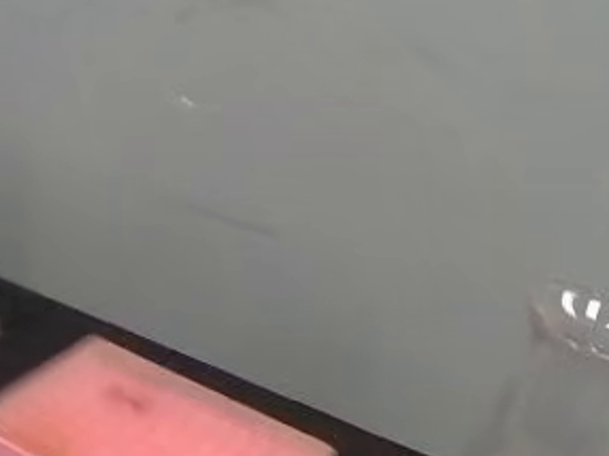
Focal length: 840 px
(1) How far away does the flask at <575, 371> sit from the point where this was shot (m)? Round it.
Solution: 0.25 m
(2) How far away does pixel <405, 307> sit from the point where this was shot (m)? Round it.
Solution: 0.70 m
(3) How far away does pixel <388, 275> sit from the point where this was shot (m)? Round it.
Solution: 0.69 m
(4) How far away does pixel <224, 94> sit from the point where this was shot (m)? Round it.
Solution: 0.70 m
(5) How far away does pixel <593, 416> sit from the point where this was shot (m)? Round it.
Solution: 0.26 m
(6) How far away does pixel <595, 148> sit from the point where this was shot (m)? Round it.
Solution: 0.61 m
